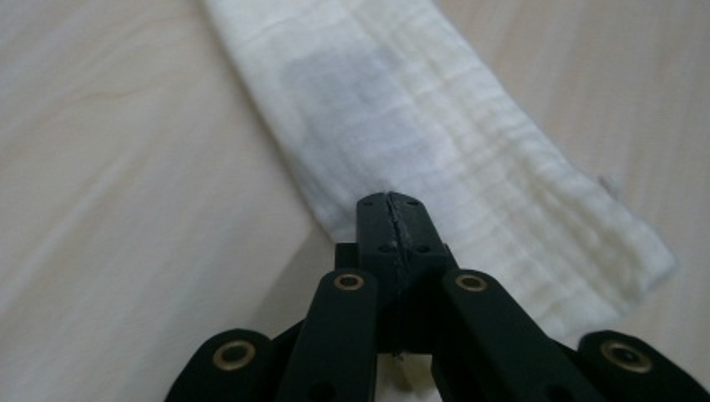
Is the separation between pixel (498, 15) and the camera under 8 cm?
No.
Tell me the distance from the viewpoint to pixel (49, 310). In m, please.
It's about 0.103 m away.
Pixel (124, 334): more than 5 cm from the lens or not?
Yes.
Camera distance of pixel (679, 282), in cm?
About 12.5 cm.
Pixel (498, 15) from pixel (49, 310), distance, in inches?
They're about 7.6 in apart.
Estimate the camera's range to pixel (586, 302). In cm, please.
About 9.7 cm.
